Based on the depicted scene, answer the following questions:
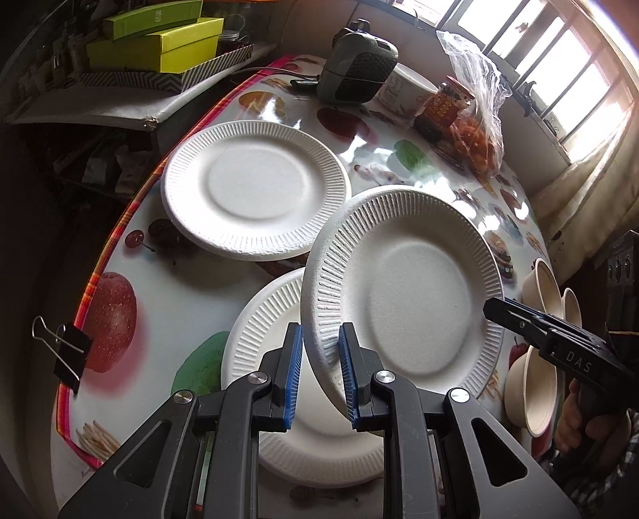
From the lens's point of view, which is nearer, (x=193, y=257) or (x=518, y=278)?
(x=193, y=257)

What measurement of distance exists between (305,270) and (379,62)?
342 millimetres

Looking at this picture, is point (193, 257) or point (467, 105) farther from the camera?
point (467, 105)

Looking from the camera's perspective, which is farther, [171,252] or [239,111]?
[239,111]

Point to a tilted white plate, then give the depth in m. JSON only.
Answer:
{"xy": [403, 288], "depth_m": 0.159}

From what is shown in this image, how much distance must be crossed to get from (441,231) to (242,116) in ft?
0.856

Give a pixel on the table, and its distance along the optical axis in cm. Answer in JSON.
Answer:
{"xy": [179, 279], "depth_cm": 16.4}

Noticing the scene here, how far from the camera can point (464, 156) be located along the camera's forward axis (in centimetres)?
39.7

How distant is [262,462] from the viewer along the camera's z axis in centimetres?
11.9

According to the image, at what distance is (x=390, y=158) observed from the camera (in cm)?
30.8

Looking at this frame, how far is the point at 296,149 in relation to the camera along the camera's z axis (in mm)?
243

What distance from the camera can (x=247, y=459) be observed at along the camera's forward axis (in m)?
0.045

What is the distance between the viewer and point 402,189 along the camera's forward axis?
0.163 metres

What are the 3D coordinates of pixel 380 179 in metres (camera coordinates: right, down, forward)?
(0.076, -0.108, 0.278)

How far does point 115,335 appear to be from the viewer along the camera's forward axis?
5.13 inches

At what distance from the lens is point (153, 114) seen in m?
0.225

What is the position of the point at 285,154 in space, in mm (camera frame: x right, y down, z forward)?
(-34, -120, 238)

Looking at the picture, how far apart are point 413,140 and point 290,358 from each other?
41.5 cm

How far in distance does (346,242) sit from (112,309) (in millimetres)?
179
